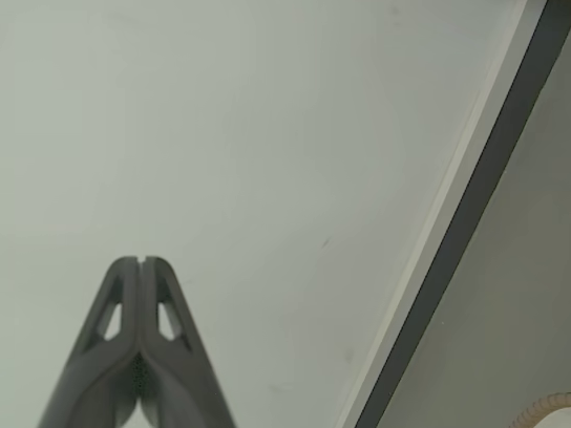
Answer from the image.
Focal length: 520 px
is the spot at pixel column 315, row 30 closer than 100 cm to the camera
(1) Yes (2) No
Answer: (1)
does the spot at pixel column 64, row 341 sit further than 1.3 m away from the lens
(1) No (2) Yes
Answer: (1)
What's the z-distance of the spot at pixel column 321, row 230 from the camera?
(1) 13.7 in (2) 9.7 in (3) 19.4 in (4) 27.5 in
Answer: (4)
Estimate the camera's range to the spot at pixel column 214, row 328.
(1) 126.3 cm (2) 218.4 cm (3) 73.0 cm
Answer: (3)
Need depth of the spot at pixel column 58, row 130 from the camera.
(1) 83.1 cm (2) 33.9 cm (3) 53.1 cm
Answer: (3)
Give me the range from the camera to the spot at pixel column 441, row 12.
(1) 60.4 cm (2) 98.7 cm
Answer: (1)
